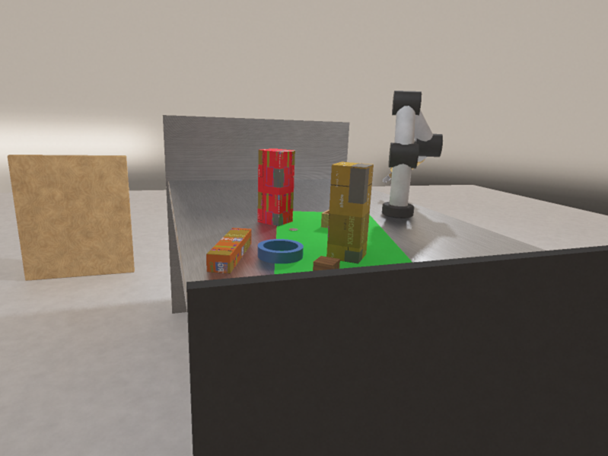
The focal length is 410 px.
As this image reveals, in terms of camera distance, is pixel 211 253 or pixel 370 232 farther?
pixel 370 232

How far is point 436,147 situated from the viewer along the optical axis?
1344 millimetres

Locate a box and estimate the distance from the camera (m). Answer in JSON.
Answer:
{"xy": [228, 250], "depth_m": 0.796}

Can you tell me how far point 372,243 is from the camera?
39.80 inches

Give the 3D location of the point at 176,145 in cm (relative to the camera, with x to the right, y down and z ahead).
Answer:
(-56.0, -36.5, 180.8)

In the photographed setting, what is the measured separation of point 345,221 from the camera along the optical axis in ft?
2.786

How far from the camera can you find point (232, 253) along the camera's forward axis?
787 mm

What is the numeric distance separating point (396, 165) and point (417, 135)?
0.155 metres

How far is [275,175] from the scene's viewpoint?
1103mm

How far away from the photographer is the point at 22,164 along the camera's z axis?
7.084ft

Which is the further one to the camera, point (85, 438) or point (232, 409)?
point (85, 438)

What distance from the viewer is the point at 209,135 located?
1842 millimetres

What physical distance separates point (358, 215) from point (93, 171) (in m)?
1.948

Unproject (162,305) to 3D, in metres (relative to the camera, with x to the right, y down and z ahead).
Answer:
(-0.717, 0.393, 2.078)

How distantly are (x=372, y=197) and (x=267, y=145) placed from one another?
607mm

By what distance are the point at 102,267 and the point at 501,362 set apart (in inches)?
92.24

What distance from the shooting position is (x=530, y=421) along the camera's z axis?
0.667 m

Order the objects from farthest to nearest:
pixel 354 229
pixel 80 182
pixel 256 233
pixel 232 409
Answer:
pixel 80 182 → pixel 256 233 → pixel 354 229 → pixel 232 409
